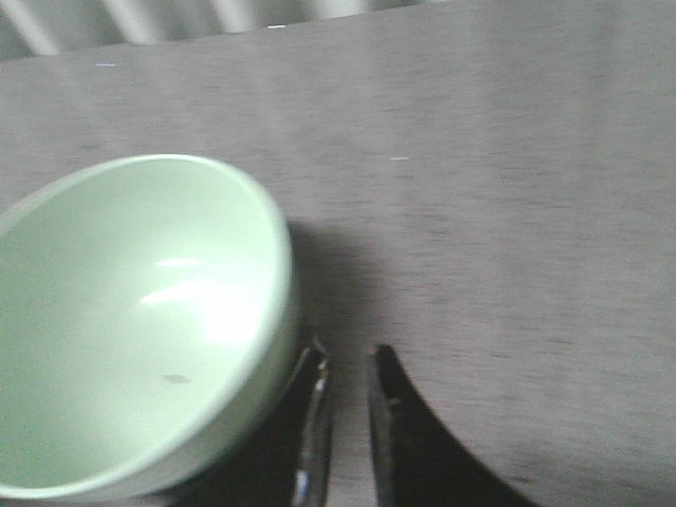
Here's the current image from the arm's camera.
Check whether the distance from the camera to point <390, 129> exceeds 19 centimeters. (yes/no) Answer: Yes.
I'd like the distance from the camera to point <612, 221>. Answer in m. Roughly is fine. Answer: The camera sees point <612, 221> at a depth of 0.33 meters.
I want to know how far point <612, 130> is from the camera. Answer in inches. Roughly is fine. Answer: Point <612, 130> appears at a camera distance of 15 inches.
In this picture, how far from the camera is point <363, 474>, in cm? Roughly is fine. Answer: In camera coordinates, point <363, 474> has a depth of 27 centimeters.
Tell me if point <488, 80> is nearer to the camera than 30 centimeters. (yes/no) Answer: No.
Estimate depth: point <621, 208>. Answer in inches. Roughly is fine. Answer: The estimated depth of point <621, 208> from the camera is 13 inches.
